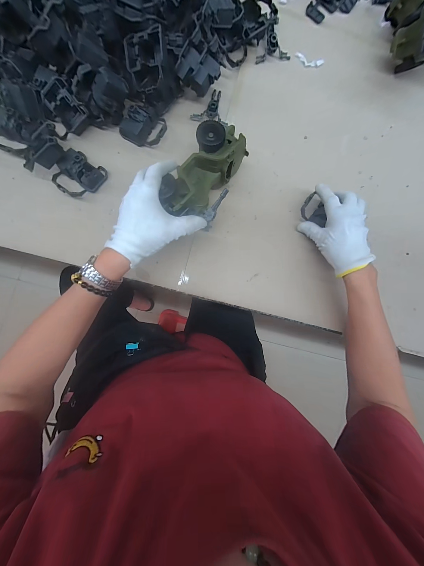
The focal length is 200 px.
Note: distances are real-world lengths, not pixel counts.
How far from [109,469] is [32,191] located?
428 mm

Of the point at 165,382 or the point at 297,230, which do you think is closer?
the point at 165,382

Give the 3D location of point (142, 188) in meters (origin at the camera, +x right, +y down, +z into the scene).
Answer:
(-0.093, -0.126, 0.269)

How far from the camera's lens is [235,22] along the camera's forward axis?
1.215 feet

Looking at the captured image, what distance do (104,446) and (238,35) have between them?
660 millimetres

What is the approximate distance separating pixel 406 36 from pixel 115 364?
0.794 m

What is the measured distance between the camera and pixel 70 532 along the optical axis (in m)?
0.125

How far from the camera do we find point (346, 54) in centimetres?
42.3

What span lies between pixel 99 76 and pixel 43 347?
0.403 m

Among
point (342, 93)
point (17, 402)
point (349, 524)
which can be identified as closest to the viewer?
point (349, 524)

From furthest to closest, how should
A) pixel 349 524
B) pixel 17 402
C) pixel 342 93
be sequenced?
pixel 342 93 → pixel 17 402 → pixel 349 524

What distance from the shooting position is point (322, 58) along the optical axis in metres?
0.418

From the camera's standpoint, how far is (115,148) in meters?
0.371

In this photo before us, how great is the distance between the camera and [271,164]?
39.9cm

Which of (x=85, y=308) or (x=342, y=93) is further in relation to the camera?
(x=342, y=93)

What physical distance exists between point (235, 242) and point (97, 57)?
0.342 meters

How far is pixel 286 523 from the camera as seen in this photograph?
0.143 m

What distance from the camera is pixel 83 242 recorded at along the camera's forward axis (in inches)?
14.18

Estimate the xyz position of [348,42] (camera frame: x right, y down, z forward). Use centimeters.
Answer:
(28.8, -50.7, 42.6)

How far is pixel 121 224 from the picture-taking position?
0.892 feet

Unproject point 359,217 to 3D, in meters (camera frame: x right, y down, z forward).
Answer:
(0.242, -0.107, 0.331)

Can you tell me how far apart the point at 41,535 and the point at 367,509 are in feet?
0.765

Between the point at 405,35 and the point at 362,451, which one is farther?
the point at 405,35
